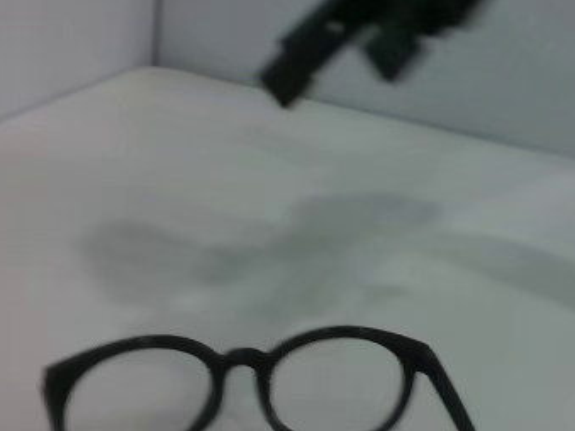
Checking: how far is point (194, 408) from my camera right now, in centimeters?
I'd say 42 centimeters.
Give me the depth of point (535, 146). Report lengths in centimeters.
It's about 83 centimeters away.
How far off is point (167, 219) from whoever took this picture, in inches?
About 24 inches.
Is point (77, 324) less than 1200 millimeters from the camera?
Yes.
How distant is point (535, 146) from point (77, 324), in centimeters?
My estimate is 47 centimeters.
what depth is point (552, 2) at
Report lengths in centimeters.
The camera is 79 centimeters from point (552, 2).
